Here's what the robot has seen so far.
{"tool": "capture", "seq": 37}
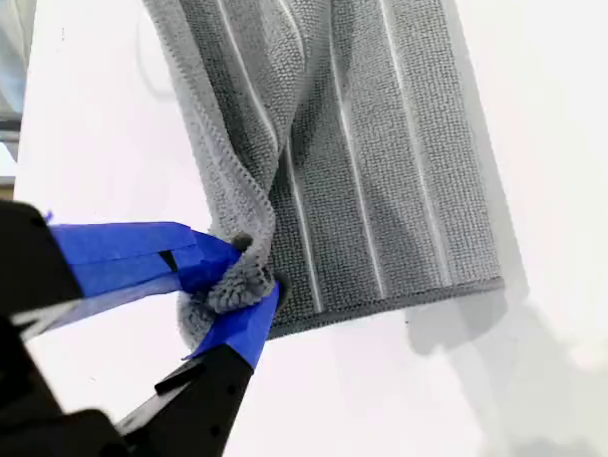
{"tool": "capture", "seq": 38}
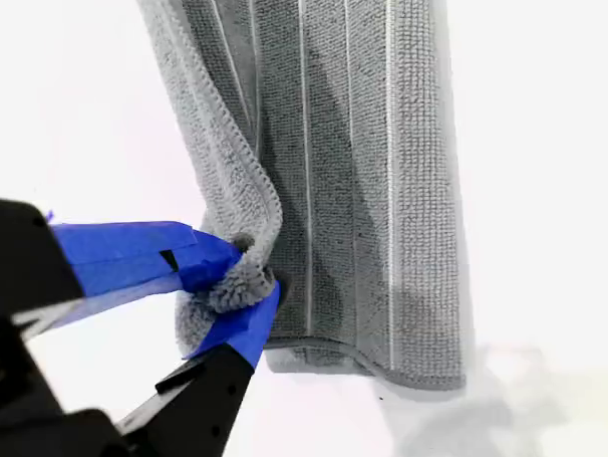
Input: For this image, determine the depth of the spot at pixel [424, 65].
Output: 13.4 cm
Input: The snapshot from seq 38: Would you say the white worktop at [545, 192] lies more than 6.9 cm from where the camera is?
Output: Yes
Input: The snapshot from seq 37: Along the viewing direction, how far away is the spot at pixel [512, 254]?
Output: 17.4 cm
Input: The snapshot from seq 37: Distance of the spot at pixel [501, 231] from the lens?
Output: 17.5 cm
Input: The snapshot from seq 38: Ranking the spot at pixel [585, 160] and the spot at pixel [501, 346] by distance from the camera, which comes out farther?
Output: The spot at pixel [501, 346]
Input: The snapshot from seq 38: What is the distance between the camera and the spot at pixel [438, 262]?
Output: 14.3 cm
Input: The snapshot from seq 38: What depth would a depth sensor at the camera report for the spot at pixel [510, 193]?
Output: 13.4 cm
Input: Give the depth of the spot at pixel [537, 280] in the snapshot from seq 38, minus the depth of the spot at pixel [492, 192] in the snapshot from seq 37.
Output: -3.9 cm
